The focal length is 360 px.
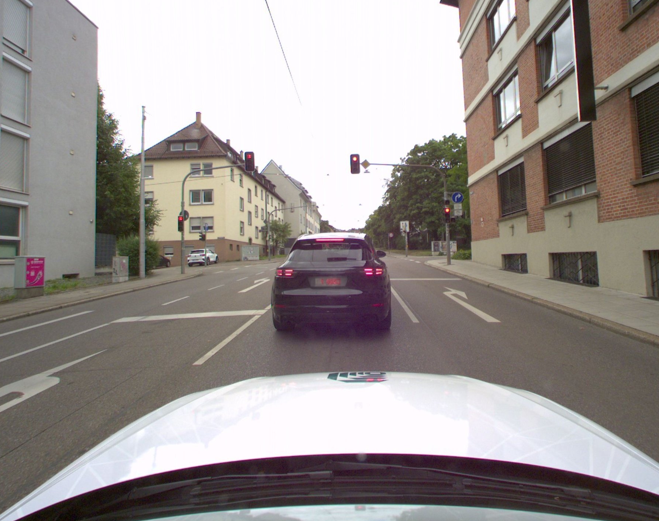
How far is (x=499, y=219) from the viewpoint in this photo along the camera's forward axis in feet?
49.7

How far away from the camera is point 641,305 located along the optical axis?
21.8 feet

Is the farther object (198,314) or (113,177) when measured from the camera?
(113,177)

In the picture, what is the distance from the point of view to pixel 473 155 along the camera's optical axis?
18312 mm

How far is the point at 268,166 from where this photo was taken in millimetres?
69255

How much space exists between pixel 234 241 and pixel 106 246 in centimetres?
2122

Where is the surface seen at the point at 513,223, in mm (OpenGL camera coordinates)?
(7478, 1491, -13973)

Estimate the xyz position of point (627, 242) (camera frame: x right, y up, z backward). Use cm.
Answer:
(704, 41, -801)

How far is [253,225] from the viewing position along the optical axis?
4836cm

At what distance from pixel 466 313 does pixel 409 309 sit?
1.20m

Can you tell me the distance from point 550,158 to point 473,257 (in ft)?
28.1

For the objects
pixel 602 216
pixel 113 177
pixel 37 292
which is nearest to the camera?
pixel 602 216

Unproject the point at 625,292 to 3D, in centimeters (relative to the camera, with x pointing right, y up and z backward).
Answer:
(694, -74, -801)

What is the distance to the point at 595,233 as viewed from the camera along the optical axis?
9.11 metres

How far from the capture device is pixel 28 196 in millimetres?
15010

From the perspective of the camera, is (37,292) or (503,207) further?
(503,207)

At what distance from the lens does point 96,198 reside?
19.2 m

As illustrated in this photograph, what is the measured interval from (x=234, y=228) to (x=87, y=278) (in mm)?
23827

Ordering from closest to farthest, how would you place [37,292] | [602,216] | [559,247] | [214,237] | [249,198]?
1. [602,216]
2. [559,247]
3. [37,292]
4. [214,237]
5. [249,198]

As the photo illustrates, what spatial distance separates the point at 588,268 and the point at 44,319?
45.8ft

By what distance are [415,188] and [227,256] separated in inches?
901

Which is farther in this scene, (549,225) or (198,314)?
(549,225)

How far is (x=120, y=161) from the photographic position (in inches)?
836
